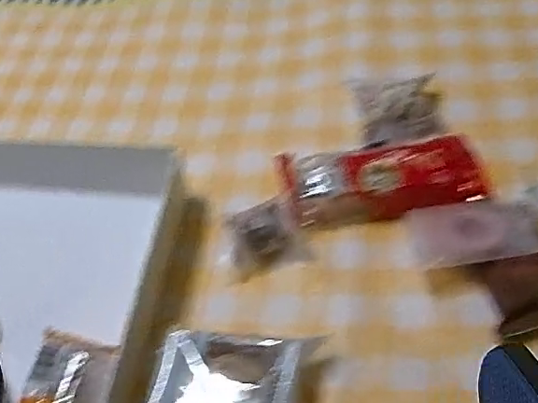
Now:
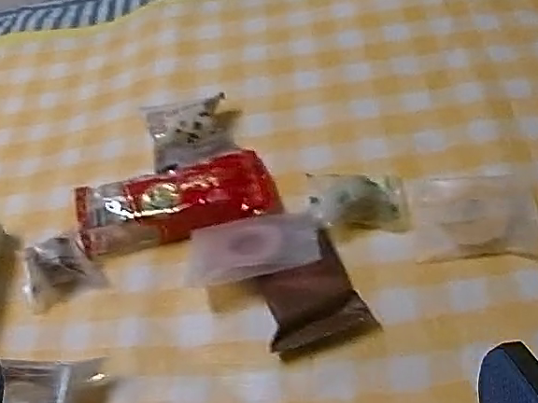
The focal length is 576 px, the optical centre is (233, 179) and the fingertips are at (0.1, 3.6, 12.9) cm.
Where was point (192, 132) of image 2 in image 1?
[404, 110]
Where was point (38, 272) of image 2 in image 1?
[241, 240]
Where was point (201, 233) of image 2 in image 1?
[419, 214]
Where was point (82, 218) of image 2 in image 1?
[290, 188]
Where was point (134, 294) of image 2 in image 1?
[346, 270]
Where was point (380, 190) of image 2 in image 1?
out of view
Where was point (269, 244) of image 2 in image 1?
[493, 231]
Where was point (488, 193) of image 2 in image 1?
out of view
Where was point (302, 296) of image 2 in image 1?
[525, 285]
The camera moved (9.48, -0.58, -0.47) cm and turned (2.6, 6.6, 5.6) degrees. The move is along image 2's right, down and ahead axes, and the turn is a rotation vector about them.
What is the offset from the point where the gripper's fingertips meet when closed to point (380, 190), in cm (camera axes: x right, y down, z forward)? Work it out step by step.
In image 1: out of view, so can't triangulate
Estimated depth ≈ 33.0 cm
Right of the camera ≈ 8.6 cm
Down from the camera ≈ 0.6 cm
Offset = (right, down, depth) - fingertips = (8.6, 0.6, 33.0) - (0.1, 3.6, 12.9) = (8.5, -3.0, 20.1) cm
Between the fingers? no
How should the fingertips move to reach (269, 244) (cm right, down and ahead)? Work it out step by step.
In image 1: (493, 231)
Lens distortion: too large to triangulate
Estimated depth ≈ 32.3 cm
Right of the camera = (x - centre x) · depth / focal length = (269 - 233) · 32.3 / 576 = 2.0 cm
Down from the camera = (y - centre y) · depth / focal length = (244 - 179) · 32.3 / 576 = 3.6 cm
Offset = (right, down, depth) - fingertips = (2.0, 3.6, 32.3) - (0.1, 3.6, 12.9) = (1.9, 0.0, 19.4) cm
Between the fingers? no
